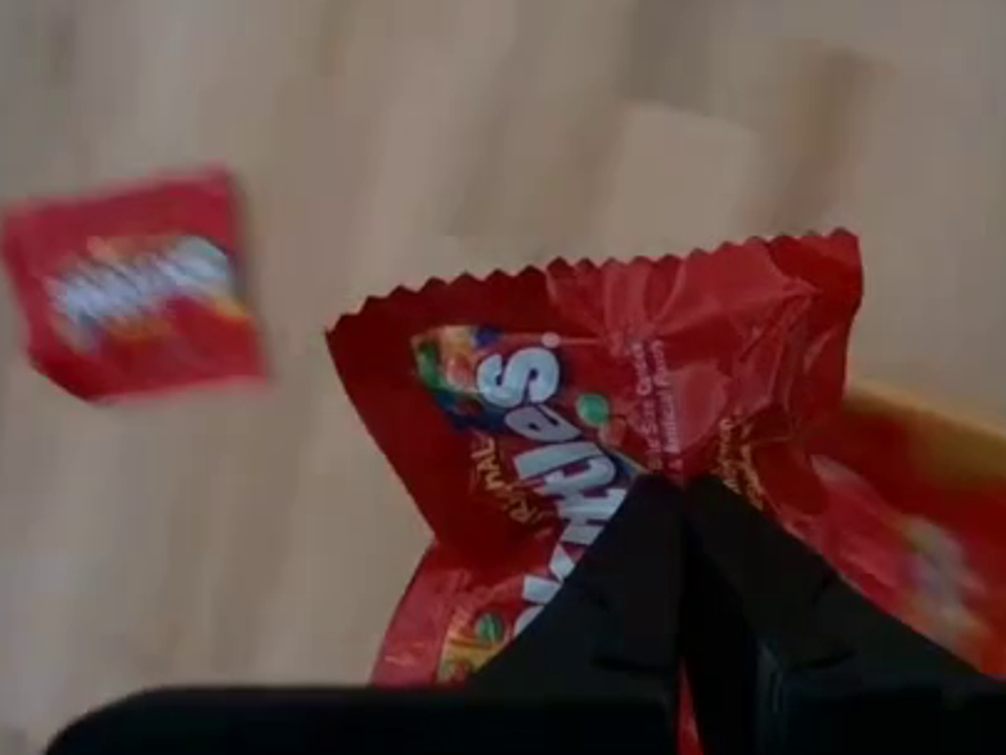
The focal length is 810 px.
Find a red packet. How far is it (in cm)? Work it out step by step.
Position in the image: (122, 257)
Endpoints: (112, 192), (146, 393)
Size in pixels = √((146 − 112)² + (393 − 192)²) = 204 px
Physical size ≈ 6.4 cm
Distance = focal length × physical size ÷ size in pixels = 810 × 6.4 ÷ 204 = 25.4 cm
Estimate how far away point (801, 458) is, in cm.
11.1
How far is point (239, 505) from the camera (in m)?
0.255
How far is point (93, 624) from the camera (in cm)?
26.6
